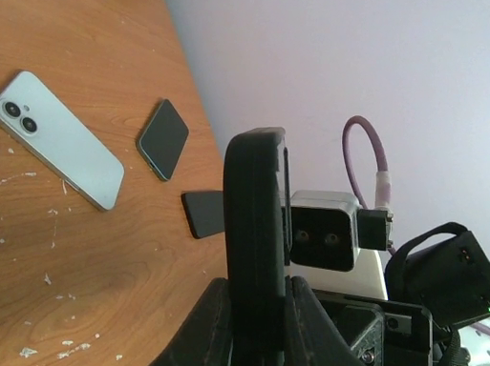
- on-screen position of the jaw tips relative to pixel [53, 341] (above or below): above
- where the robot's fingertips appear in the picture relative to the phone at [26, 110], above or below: below
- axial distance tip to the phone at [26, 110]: 24.2 centimeters
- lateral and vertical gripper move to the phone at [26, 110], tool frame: 20.2 centimeters left and 2.2 centimeters down
